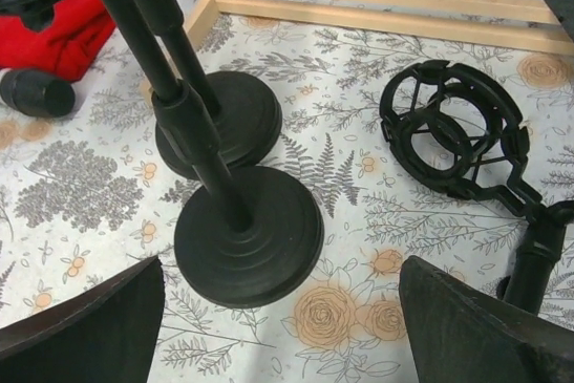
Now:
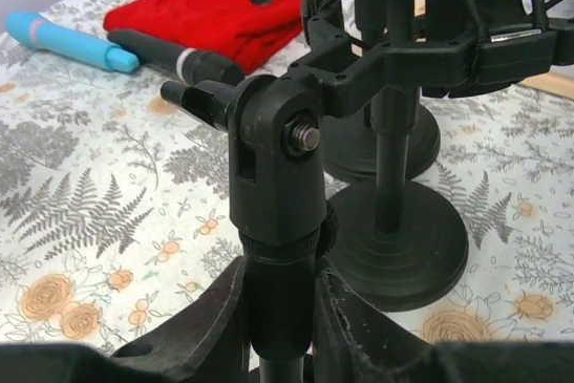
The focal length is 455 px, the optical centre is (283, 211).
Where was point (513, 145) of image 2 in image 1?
[349, 97]
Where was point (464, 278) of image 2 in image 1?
[323, 252]
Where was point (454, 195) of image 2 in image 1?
[303, 167]
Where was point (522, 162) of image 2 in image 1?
[359, 114]
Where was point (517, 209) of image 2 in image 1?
[361, 166]
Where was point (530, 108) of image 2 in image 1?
[360, 52]
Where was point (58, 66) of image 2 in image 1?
out of view
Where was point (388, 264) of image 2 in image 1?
[250, 263]
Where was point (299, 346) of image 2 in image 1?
moved
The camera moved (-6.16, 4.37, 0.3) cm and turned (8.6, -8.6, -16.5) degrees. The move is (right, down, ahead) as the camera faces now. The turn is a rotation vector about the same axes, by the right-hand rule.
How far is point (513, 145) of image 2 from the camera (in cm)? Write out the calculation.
Match in image 1: (349, 97)
Lens distortion: small
With the camera's turn undone = (349, 97) rotated by (-8.6, 8.6, 16.5) degrees = (438, 197)
Parallax in x = 438 - 513 = -75 px
Pixels from centre = 438 - 283 = 155 px
Depth = (focal length * move right - pixels from centre * move ahead) / parallax = (455 * (-6.16) - 155 * 0.3) / (-75) = (-2802.8 - 46.5) / (-75) = -2849.3 / (-75) = 38.0 cm
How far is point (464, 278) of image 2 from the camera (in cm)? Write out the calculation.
Match in image 1: (323, 252)
Lens distortion: small
With the camera's turn undone = (323, 252) rotated by (-8.6, 8.6, 16.5) degrees = (370, 344)
Parallax in x = 370 - 464 = -94 px
Pixels from centre = 370 - 283 = 87 px
Depth = (focal length * move right - pixels from centre * move ahead) / parallax = (455 * (-6.16) - 87 * 0.3) / (-94) = (-2802.8 - 26.1) / (-94) = -2828.9 / (-94) = 30.1 cm
